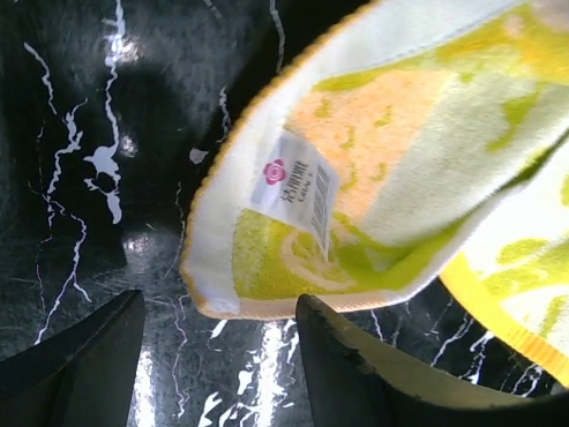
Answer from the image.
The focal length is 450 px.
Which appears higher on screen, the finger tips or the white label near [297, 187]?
the white label near [297, 187]
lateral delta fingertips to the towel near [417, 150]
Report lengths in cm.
right by 7.0 cm
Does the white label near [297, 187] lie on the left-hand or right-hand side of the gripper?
right
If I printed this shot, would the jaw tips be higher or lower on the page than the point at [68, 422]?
higher
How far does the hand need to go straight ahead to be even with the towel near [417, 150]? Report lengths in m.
0.049 m
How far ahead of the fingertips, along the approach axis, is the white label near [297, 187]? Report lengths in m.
0.038 m
